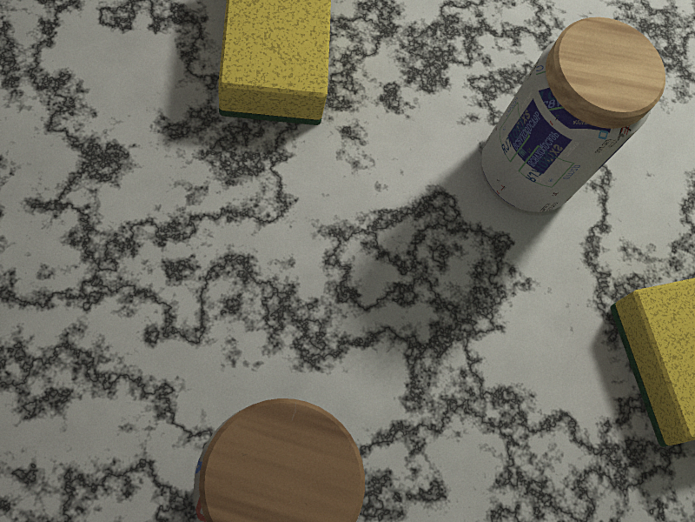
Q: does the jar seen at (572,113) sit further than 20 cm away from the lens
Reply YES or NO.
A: YES.
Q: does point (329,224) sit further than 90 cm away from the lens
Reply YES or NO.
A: NO.
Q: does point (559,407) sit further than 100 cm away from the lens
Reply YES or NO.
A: NO.
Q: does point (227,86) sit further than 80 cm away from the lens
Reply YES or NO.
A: NO.
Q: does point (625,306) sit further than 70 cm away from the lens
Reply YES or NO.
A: NO.
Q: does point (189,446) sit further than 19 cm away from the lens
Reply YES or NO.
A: YES.
